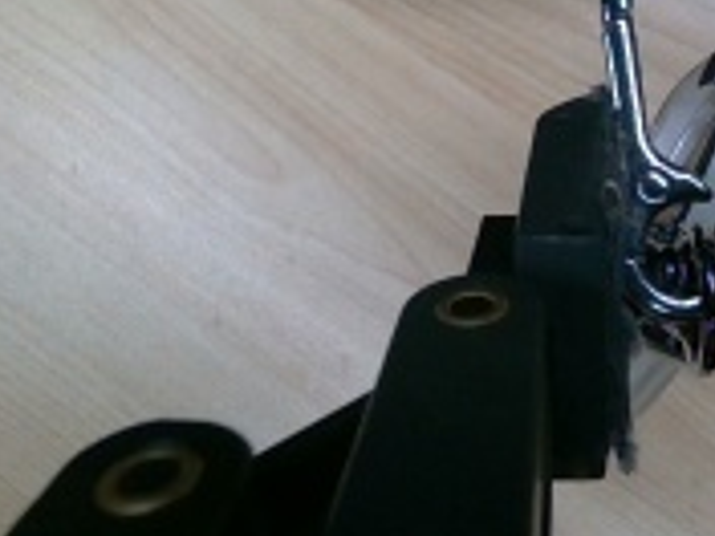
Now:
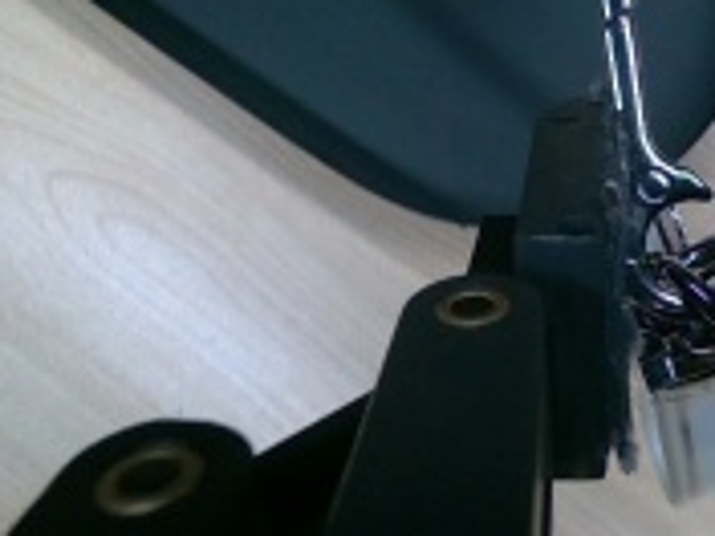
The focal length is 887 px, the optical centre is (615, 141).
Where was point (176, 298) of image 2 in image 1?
[66, 38]
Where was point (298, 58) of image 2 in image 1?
out of view
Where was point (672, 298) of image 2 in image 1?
moved
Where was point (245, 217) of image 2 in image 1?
out of view
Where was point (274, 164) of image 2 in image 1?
out of view
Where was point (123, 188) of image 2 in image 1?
out of view
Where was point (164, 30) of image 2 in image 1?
out of view
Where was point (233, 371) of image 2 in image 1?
[135, 119]
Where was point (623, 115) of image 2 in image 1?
on the gripper
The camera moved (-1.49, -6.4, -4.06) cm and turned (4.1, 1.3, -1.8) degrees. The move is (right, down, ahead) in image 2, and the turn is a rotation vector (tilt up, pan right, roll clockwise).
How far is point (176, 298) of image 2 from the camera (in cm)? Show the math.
In image 1: (66, 38)
Lens distortion: small
With the camera's turn undone = (66, 38) rotated by (-4.1, -1.3, 1.8) degrees = (44, 83)
Parallax in y = 83 − 298 = -215 px
Pixels from centre = 83 − 141 = -58 px
Depth = (focal length × move down − pixels from centre × move ahead) / parallax = (887 × (-6.4) − (-58) × (-4.06)) / (-215) = (-5676.8 − 235.48) / (-215) = -5912.28 / (-215) = 27.5 cm
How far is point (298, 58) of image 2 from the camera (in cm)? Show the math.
In image 1: out of view, so can't triangulate
Estimated depth ≈ 28.2 cm
